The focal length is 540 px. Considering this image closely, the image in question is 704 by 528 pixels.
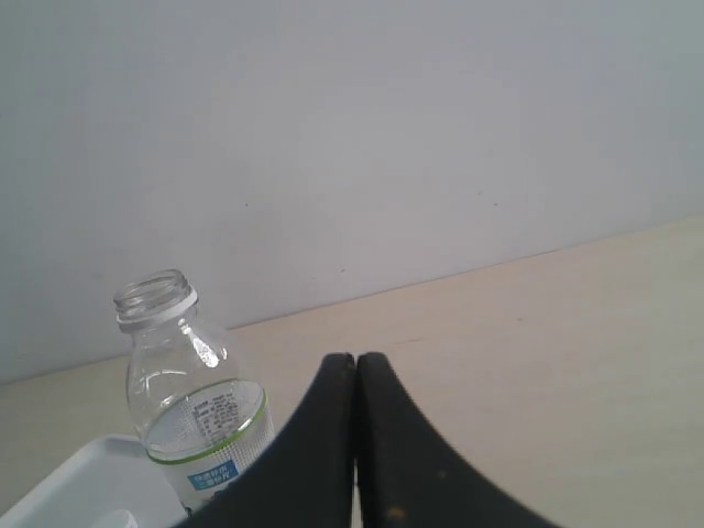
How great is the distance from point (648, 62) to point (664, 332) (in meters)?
0.30

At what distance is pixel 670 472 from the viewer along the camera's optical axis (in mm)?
357

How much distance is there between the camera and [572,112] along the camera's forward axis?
0.63 metres

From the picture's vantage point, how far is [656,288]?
1.820ft

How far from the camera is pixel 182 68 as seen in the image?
2.034 feet

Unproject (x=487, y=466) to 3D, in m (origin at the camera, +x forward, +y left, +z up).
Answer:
(0.407, -0.102, -0.168)

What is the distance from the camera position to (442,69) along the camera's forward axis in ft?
2.02

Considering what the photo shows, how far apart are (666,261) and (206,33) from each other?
0.56 meters

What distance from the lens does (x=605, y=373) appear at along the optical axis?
462mm

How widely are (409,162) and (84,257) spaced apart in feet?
1.46

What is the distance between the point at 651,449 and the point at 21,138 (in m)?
0.71

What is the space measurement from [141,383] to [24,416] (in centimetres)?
53.5

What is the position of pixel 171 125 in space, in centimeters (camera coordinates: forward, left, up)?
(64.8, 21.3, 13.7)

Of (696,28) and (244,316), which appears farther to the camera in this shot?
(244,316)

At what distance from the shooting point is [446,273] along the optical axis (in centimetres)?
72.2

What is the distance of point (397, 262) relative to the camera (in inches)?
28.22

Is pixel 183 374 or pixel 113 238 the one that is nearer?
pixel 183 374

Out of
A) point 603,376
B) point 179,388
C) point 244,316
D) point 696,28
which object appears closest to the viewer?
point 179,388

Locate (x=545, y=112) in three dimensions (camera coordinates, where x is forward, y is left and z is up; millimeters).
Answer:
(630, -225, 148)

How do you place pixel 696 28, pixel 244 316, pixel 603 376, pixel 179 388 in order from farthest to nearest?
1. pixel 244 316
2. pixel 696 28
3. pixel 603 376
4. pixel 179 388

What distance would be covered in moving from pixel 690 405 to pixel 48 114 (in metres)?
0.70

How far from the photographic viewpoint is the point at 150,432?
28.4 cm
